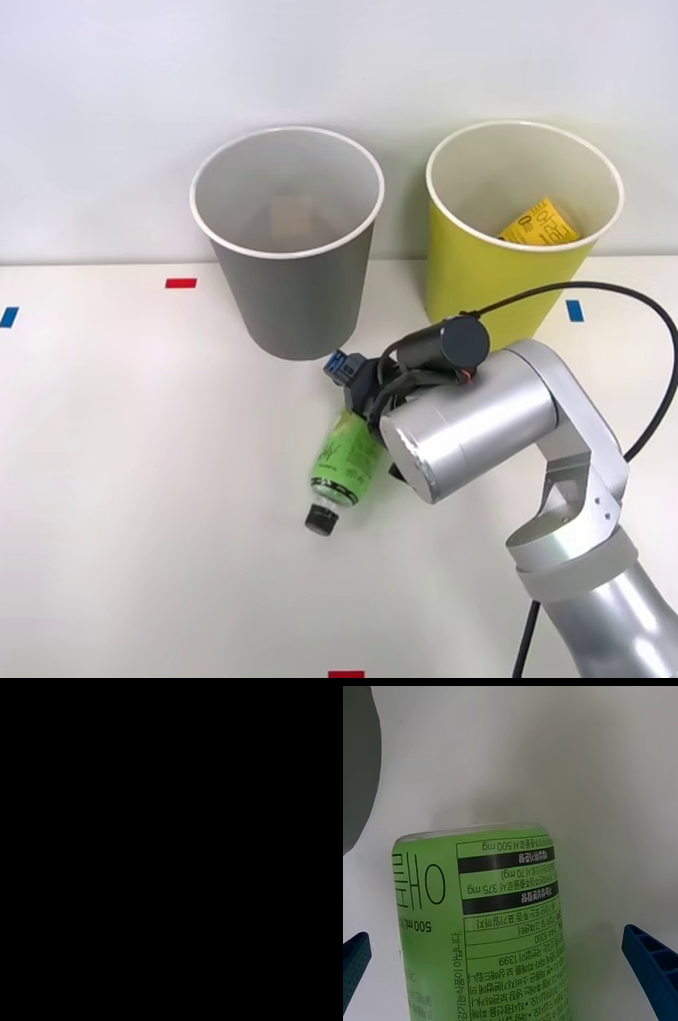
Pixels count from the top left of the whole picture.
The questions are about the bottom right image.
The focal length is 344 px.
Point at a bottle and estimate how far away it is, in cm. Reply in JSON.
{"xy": [493, 970], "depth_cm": 10.7}
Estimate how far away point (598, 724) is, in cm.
14.8
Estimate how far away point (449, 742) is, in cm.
17.9
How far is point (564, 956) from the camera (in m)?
0.127
